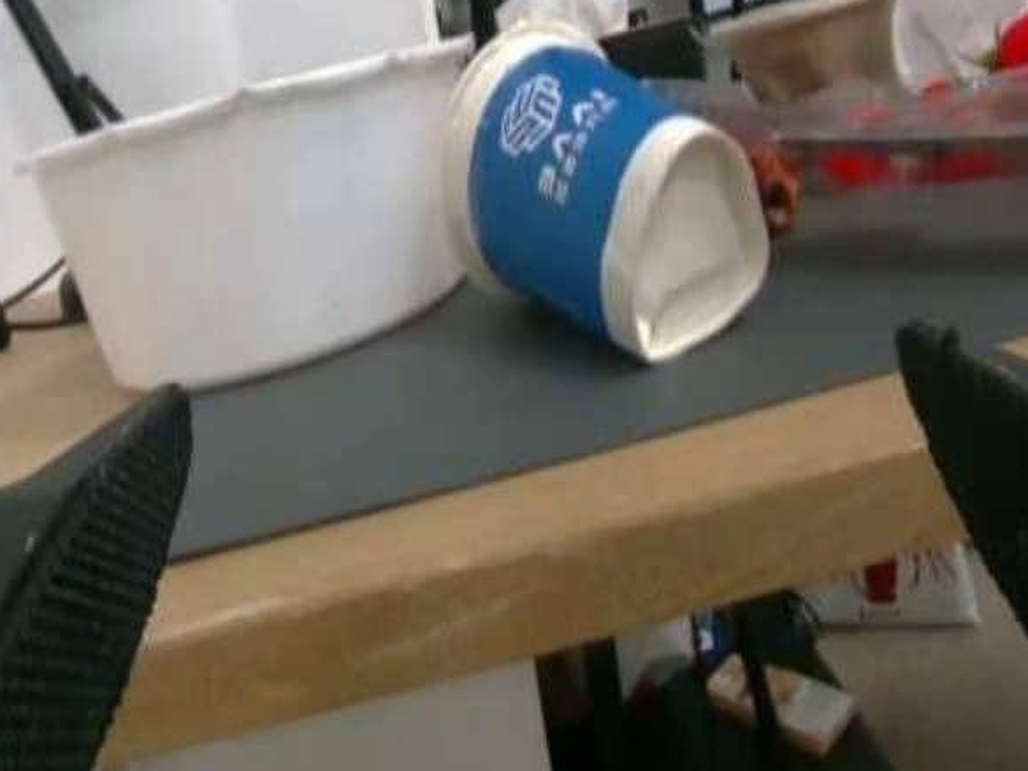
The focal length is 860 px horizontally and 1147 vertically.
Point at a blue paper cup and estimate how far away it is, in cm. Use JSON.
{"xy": [600, 204], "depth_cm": 27.1}
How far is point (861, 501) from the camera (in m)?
0.197
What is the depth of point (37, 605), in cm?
7.7
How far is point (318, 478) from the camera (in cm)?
25.5
